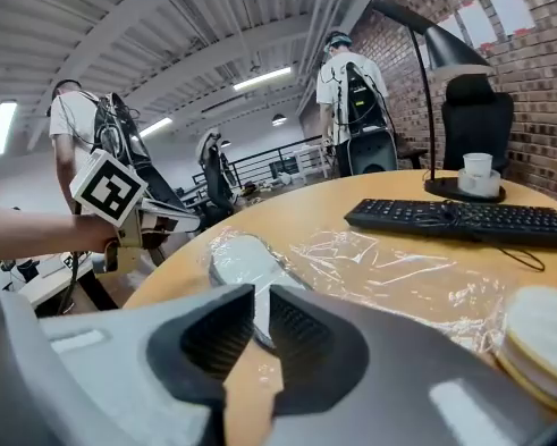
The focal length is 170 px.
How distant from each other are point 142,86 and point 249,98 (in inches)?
109.93

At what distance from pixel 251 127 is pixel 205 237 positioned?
4808 millimetres

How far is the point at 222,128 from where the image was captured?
14.155 feet

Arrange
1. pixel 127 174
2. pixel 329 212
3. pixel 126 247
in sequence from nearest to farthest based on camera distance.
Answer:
pixel 127 174
pixel 126 247
pixel 329 212

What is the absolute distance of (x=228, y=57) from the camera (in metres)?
1.91

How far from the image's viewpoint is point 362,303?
0.19 meters

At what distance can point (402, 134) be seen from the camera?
175.0 cm

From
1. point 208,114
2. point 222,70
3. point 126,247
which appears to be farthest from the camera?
point 208,114

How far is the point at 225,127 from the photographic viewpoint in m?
4.31

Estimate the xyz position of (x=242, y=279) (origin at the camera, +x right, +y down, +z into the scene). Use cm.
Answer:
(-5.3, 8.6, 25.0)

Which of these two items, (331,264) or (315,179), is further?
(315,179)

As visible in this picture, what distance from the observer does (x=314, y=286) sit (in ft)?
0.80

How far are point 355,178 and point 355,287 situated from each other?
56.3cm

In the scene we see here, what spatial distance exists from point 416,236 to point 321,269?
0.17 meters

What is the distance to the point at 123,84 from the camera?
1691 millimetres

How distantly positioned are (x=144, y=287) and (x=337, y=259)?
0.43 m

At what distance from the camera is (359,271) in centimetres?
23.7

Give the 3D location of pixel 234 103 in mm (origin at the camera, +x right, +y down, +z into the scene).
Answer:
(-1182, -3282, 3941)

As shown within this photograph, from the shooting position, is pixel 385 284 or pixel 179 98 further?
pixel 179 98

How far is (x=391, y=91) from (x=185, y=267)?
261.1 centimetres

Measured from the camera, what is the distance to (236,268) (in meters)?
0.28

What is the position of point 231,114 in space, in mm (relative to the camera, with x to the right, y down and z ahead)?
(-1305, -3126, 4203)

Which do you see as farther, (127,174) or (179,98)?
(179,98)
